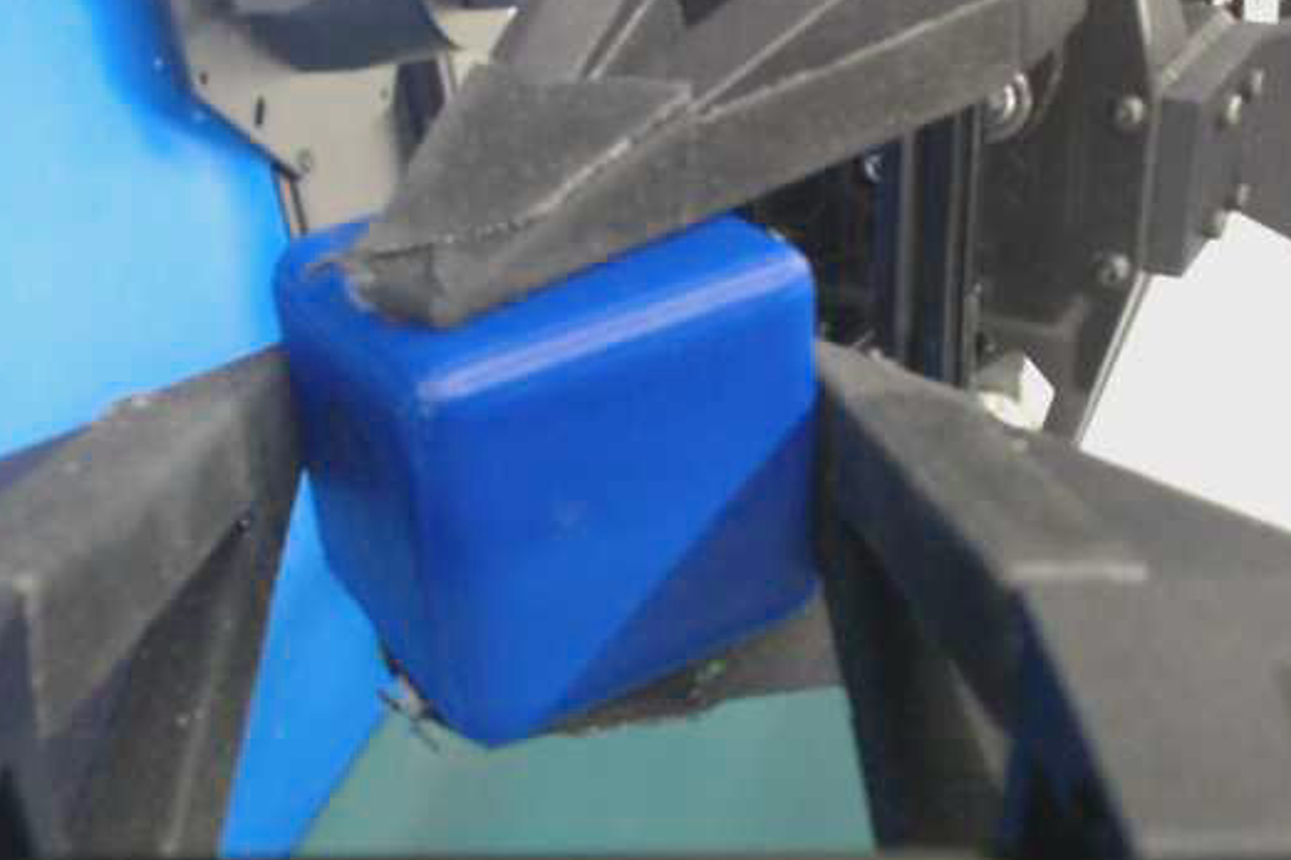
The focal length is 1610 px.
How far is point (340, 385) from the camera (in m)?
0.136
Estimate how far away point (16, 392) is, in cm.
50.7
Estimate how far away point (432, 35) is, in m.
0.592
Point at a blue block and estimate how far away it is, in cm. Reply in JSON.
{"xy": [563, 482], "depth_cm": 13.1}
